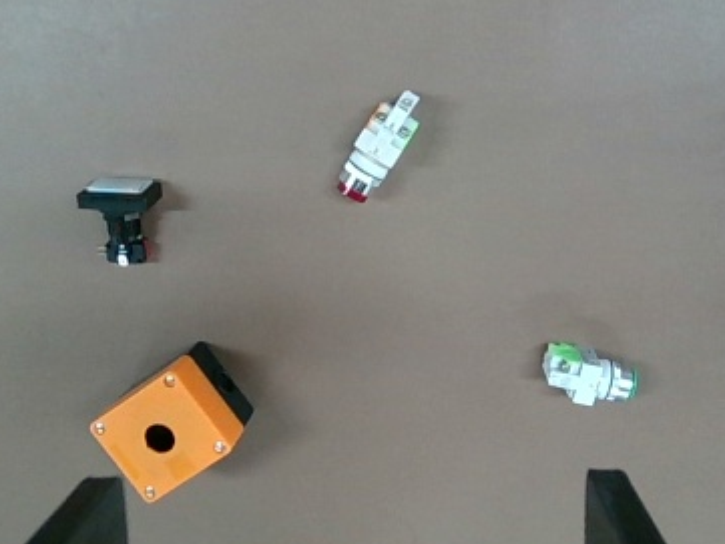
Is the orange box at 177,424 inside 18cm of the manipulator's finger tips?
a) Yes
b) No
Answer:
b) No
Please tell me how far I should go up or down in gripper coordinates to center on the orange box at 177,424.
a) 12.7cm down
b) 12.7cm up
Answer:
a) 12.7cm down
